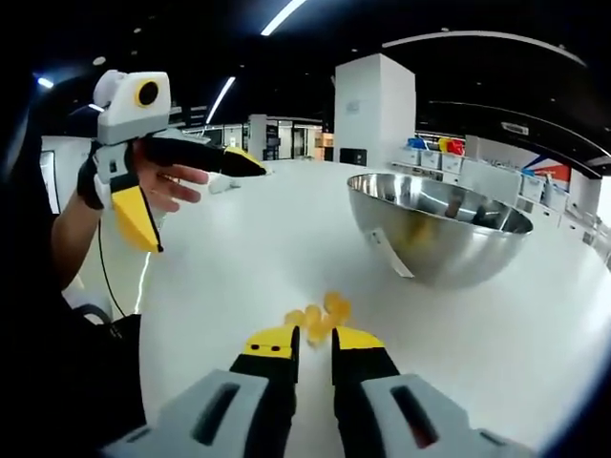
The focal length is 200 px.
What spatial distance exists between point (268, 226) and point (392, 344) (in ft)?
0.821

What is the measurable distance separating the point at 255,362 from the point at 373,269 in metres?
0.169

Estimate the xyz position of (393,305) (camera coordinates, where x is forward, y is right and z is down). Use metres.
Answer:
(0.157, 0.069, 0.065)

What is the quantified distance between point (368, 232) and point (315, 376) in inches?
4.45

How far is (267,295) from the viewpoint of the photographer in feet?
0.559

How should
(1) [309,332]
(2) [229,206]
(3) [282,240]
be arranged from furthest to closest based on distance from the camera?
(2) [229,206]
(3) [282,240]
(1) [309,332]

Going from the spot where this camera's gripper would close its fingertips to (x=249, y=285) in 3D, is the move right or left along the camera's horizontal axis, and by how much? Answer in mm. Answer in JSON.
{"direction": "left", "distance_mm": 73}

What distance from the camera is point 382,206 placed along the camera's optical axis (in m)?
0.127

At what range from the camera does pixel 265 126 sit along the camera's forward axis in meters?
5.714

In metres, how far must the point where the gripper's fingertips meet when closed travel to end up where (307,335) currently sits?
0.025

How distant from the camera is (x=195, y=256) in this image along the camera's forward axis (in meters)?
0.224

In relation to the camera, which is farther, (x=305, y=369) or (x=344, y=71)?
(x=344, y=71)

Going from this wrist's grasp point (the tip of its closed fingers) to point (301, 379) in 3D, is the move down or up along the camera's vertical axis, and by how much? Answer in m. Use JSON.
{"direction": "down", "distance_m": 0.034}

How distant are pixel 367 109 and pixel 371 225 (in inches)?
123.41

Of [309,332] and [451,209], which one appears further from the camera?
[451,209]

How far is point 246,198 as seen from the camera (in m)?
0.482

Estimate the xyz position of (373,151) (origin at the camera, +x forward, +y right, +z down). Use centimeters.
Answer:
(269.0, 87.0, -116.2)

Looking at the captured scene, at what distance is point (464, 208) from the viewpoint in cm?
19.1

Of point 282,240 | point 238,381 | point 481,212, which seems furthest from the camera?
point 282,240

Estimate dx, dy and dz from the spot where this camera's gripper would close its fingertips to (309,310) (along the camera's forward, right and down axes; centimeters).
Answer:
(2.6, -1.5, 0.9)

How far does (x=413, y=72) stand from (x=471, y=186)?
321.7cm

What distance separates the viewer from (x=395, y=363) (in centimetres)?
10.4

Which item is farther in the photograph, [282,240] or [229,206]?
[229,206]

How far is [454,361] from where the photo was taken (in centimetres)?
9.4

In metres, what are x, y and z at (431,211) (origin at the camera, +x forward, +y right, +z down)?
(0.220, 0.147, -0.024)

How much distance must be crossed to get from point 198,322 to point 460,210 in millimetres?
293

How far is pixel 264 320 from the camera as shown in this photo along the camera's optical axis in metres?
0.143
